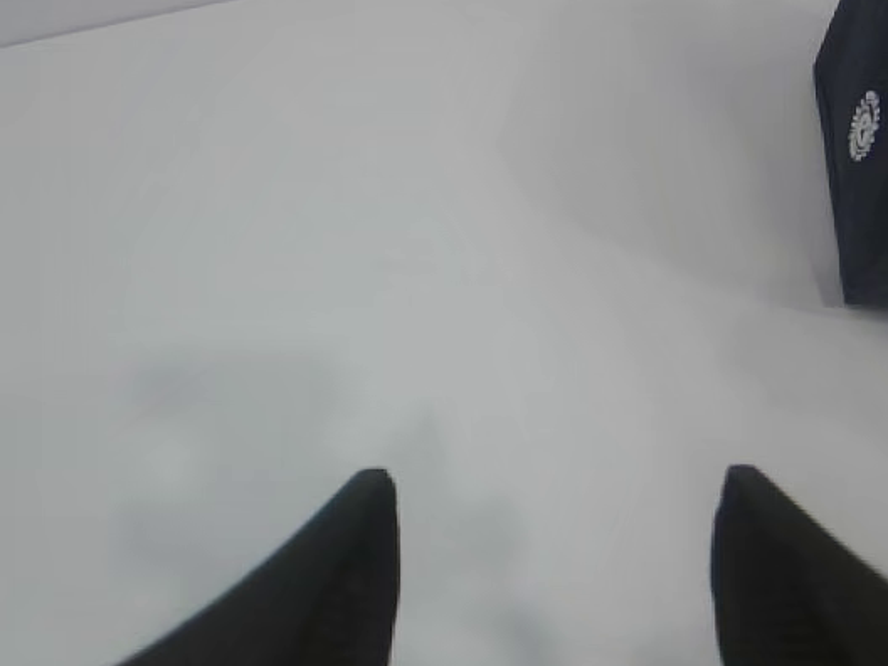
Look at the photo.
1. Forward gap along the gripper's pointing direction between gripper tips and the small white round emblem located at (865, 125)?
33.7 centimeters
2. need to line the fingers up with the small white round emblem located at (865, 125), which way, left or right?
right
